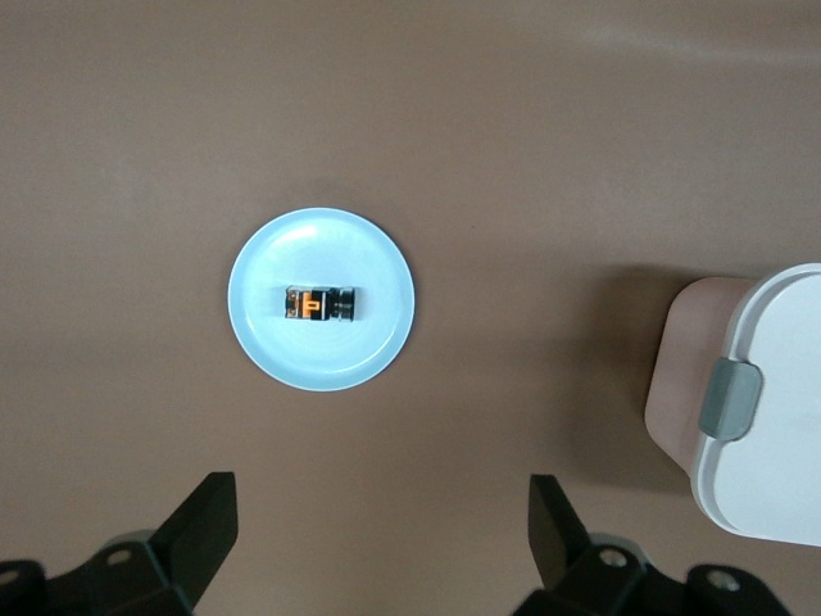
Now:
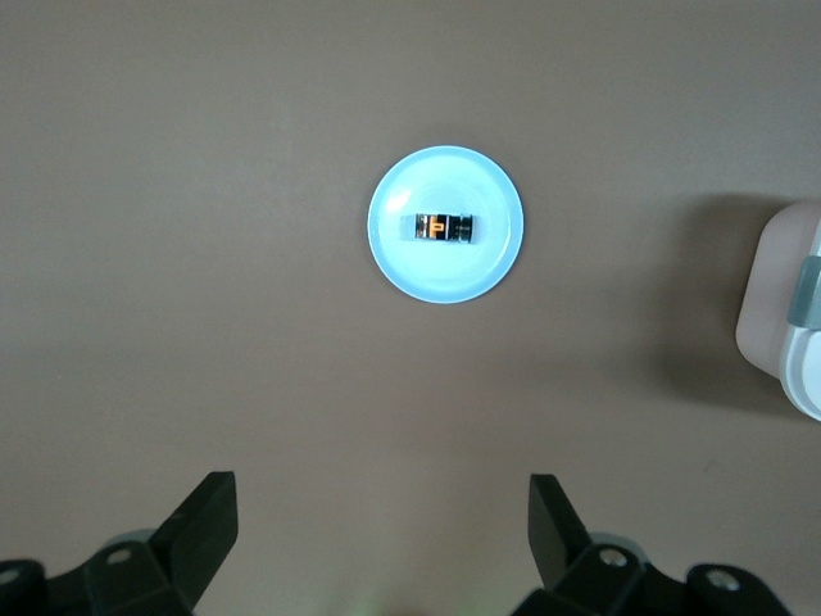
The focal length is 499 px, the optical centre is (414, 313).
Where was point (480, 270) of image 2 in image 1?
[366, 350]
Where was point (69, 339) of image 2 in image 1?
out of view
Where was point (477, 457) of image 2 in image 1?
[370, 558]
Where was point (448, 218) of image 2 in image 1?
[324, 295]
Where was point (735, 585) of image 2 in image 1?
on the gripper
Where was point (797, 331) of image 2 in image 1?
[708, 440]
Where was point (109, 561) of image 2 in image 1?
on the gripper
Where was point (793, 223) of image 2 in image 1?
[701, 307]
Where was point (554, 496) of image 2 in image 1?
on the gripper
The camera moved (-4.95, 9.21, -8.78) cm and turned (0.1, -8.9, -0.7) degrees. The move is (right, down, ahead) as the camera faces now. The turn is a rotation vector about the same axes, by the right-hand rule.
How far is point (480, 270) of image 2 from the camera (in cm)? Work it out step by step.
Same point in image 1: (366, 350)
Lens distortion: small
Without the rotation = (366, 350) rotated by (-0.1, 8.9, 0.7) degrees = (443, 351)
Parallax in y = 351 − 270 = 81 px
Pixels from centre = 351 − 313 = 38 px
Depth = (focal length × move down − pixels from centre × move ahead) ÷ parallax = (499 × 9.21 − 38 × (-8.78)) ÷ 81 = (4595.79 − (-333.64)) ÷ 81 = 4929.43 ÷ 81 = 60.9 cm
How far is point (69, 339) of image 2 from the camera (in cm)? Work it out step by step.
Same point in image 1: out of view, so can't triangulate
Depth ≈ 67.7 cm
